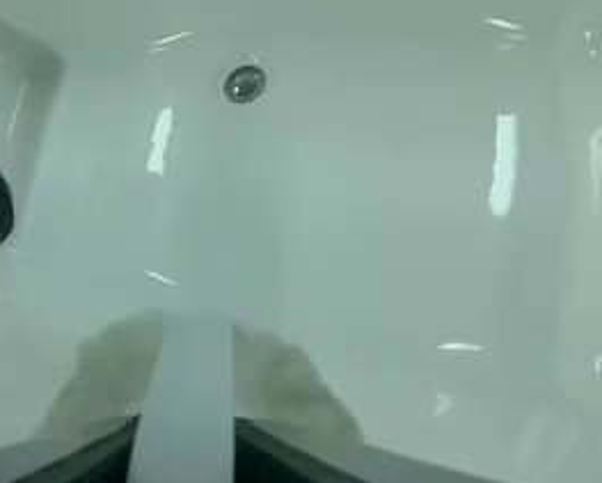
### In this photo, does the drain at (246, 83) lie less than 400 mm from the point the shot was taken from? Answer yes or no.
No

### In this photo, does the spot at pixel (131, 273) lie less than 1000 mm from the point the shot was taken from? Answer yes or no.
Yes

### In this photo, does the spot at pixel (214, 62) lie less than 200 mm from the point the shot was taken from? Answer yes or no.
No

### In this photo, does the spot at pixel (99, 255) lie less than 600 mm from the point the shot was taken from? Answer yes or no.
Yes

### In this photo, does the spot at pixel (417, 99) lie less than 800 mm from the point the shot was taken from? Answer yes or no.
Yes

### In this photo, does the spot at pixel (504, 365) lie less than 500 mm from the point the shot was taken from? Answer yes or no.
Yes

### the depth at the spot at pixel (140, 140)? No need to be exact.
501 mm

